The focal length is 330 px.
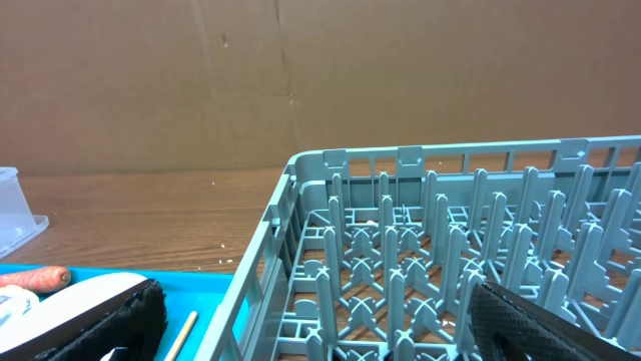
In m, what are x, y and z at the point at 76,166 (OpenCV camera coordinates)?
(-0.541, -0.028, 0.724)

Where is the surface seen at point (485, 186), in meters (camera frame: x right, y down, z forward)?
(0.192, 0.008, 0.370)

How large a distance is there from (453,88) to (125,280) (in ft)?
1.76

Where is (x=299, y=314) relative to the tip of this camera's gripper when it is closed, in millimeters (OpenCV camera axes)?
(-16, 87, 198)

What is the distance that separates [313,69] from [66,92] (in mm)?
505

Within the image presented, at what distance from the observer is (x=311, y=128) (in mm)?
608

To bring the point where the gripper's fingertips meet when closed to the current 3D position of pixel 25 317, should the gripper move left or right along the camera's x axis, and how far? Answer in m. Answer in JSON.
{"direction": "left", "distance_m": 0.251}

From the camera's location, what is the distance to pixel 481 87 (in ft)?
1.76

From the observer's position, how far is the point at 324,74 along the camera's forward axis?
1.849 feet

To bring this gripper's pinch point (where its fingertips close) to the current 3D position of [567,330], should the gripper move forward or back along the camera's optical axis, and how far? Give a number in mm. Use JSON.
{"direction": "back", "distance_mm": 31}

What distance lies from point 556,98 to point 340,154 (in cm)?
39.3

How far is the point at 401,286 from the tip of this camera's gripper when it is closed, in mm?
147

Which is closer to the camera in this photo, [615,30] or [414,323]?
[414,323]

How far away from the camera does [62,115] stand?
671mm

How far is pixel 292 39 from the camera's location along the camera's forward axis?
54.5 centimetres

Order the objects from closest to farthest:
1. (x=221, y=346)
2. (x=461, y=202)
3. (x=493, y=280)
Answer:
(x=221, y=346) < (x=493, y=280) < (x=461, y=202)

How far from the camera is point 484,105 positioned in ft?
1.80

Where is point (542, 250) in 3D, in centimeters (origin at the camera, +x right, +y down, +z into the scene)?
(22.7, 7.2, 32.6)

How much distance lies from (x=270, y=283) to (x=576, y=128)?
57.6 centimetres

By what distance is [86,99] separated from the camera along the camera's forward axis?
648 millimetres

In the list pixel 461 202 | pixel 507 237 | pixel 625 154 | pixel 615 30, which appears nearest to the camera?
pixel 507 237

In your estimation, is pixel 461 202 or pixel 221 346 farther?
pixel 461 202

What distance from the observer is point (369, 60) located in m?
0.54

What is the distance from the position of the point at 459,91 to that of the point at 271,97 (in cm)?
32.5

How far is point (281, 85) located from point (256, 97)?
53 millimetres

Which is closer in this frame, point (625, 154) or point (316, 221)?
point (316, 221)

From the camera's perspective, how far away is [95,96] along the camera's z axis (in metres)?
0.64
